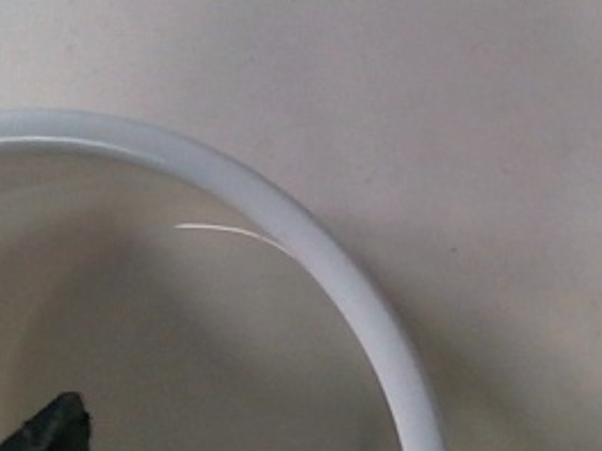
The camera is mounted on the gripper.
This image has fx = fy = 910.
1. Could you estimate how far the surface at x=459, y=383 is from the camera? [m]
That's 0.181 metres.
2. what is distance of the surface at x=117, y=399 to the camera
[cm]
That's 18.6 centimetres.
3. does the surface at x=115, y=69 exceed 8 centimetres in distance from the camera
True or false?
true
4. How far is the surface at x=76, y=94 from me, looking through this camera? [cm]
The depth is 19.2 centimetres.
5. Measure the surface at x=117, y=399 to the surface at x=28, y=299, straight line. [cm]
Roughly 2.7 centimetres in a straight line.
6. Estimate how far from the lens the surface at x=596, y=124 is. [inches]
Looks like 7.1 inches.
